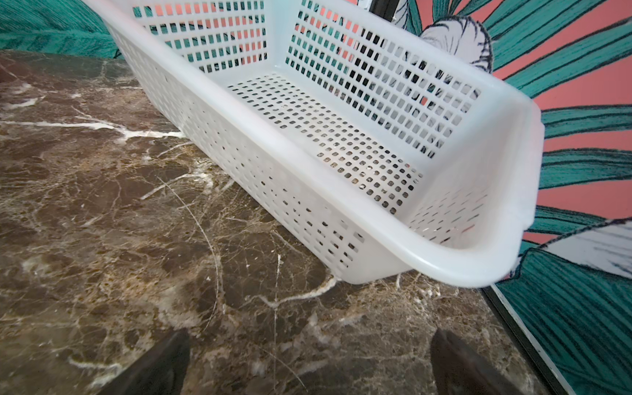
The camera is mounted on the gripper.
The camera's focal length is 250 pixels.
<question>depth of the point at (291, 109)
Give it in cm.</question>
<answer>approximately 32.7 cm</answer>
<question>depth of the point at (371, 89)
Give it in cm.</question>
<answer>approximately 31.0 cm</answer>
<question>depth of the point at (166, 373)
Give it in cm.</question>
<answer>approximately 7.8 cm</answer>
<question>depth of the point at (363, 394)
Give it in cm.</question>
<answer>approximately 15.0 cm</answer>
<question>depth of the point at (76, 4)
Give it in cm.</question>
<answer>approximately 29.1 cm</answer>
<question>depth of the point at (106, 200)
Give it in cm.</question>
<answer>approximately 18.7 cm</answer>
